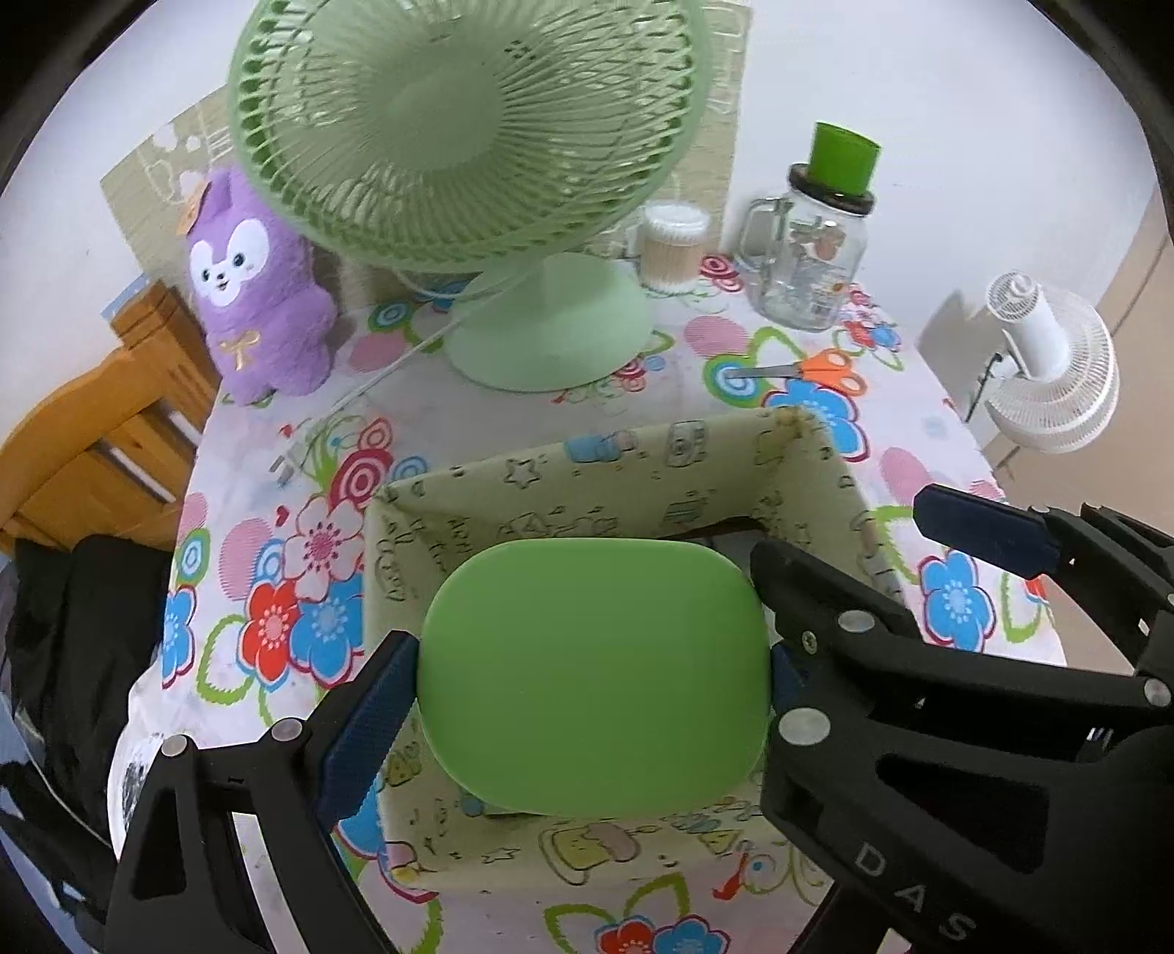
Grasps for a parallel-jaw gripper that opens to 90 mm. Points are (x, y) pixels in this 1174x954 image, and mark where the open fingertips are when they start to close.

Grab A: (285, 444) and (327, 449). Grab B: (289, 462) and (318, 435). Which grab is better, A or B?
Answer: A

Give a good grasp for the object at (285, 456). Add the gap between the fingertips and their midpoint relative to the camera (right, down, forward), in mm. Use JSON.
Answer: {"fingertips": [[286, 439], [325, 456]], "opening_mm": 54, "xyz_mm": [-223, -50, 297]}

